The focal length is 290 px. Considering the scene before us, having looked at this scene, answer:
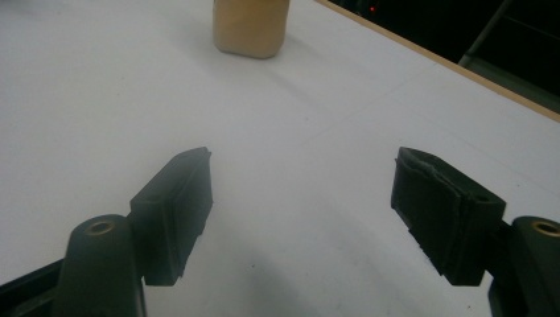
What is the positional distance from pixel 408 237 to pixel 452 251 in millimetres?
96

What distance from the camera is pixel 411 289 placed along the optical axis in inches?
5.50

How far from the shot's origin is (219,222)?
0.144m

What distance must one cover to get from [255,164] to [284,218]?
4.1 cm

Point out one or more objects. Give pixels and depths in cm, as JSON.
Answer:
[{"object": "cup", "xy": [252, 27], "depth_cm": 25.0}]

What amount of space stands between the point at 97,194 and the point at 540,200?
0.293 meters

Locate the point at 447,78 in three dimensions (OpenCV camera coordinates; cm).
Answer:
(19.8, -9.4, 33.7)

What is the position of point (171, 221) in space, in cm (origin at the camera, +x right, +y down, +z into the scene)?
(-2.6, 1.5, 6.8)

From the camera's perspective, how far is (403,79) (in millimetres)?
311

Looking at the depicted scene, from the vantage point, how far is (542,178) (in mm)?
231

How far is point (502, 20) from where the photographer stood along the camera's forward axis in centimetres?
125.4

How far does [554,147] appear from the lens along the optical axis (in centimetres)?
27.1

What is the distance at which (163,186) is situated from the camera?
72 millimetres

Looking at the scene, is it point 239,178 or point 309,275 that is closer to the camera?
point 309,275

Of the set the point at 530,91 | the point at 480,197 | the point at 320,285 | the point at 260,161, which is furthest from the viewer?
the point at 530,91

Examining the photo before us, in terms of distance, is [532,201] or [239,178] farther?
[532,201]

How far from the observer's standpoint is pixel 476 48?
132.8 centimetres

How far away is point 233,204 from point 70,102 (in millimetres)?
128
